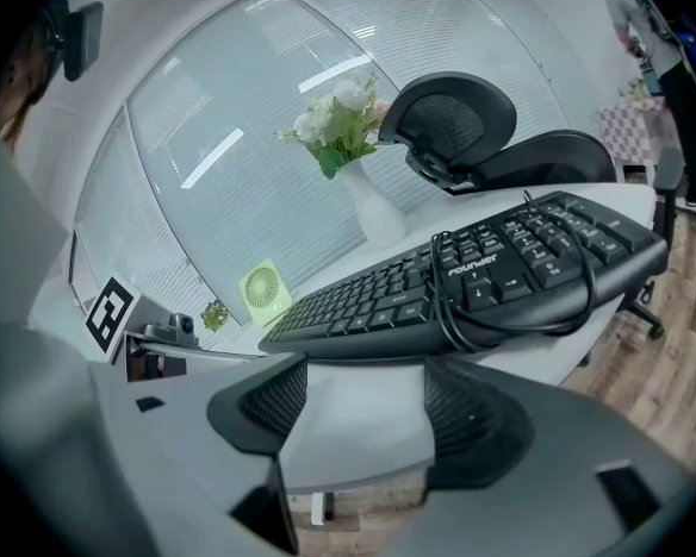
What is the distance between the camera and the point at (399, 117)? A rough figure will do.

roughly 22 cm

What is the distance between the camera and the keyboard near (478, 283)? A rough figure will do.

roughly 9 cm

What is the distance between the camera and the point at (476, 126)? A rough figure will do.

roughly 17 cm

